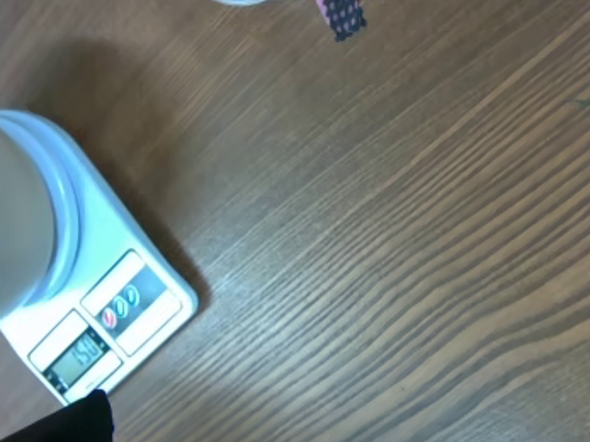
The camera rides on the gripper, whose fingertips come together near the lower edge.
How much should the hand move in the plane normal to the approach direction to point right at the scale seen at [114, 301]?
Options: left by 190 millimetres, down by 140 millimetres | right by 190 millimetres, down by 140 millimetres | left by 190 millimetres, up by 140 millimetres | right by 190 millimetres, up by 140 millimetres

left by 190 millimetres, down by 140 millimetres

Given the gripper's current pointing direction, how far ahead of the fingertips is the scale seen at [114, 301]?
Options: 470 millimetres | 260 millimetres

260 millimetres

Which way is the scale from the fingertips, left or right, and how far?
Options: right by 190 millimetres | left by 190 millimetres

left by 190 millimetres

